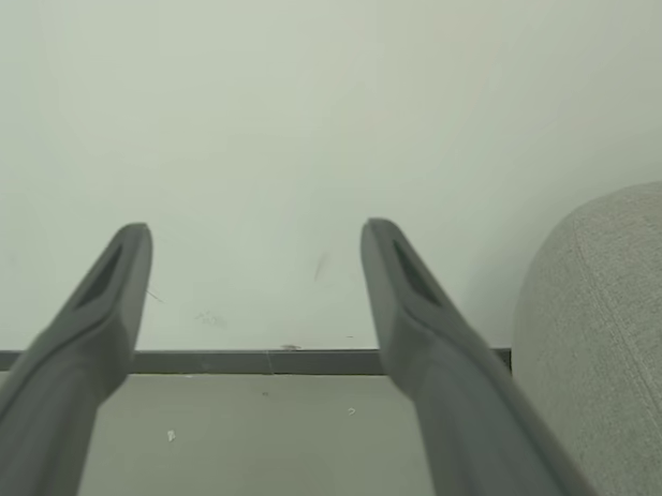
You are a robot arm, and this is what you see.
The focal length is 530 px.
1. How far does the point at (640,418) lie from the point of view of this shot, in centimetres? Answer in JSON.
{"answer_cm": 30.0}
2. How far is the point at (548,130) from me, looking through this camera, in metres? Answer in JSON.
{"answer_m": 0.528}
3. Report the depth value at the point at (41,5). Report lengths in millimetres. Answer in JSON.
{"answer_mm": 493}
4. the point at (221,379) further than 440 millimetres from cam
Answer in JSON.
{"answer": true}
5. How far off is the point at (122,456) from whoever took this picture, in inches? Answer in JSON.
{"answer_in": 27.4}
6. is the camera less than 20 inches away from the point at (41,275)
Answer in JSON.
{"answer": false}
